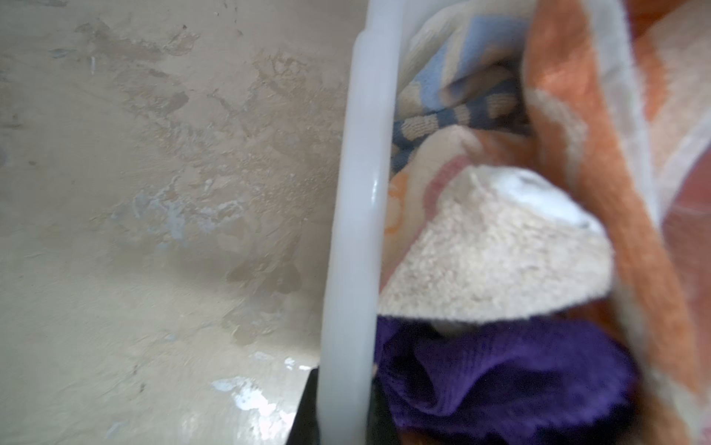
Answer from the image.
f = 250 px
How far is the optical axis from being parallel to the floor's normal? 16 deg.
